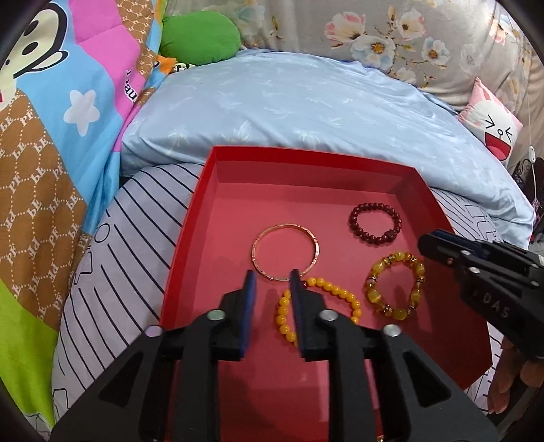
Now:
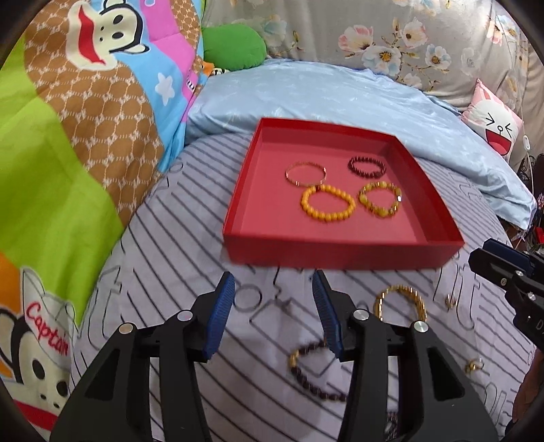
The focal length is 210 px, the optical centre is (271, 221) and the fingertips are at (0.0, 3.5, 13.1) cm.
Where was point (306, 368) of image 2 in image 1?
out of view
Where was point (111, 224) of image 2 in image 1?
[40, 337]
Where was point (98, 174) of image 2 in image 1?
[6, 278]
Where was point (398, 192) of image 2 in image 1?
[419, 269]
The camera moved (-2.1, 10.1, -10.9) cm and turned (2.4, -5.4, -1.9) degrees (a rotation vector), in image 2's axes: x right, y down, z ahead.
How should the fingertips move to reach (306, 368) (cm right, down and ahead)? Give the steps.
Match in image 1: out of view, so can't triangulate
Estimated depth ≈ 13.4 cm
Right of the camera ≈ 2.8 cm
Down from the camera ≈ 11.6 cm
Offset = (right, down, depth) − fingertips = (2.8, 11.6, 13.4) − (0.0, 3.5, 13.1) = (2.8, 8.1, 0.3) cm
Between the fingers? no
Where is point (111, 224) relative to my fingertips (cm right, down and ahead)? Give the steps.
Match in image 1: (40, 337)
Lens distortion: too large to triangulate
Estimated depth ≈ 19.8 cm
Right of the camera ≈ -19.3 cm
Down from the camera ≈ 0.5 cm
Offset = (right, down, depth) − fingertips = (-19.3, 0.5, 19.8) − (0.0, 3.5, 13.1) = (-19.3, -3.0, 6.7) cm
Between the fingers? no
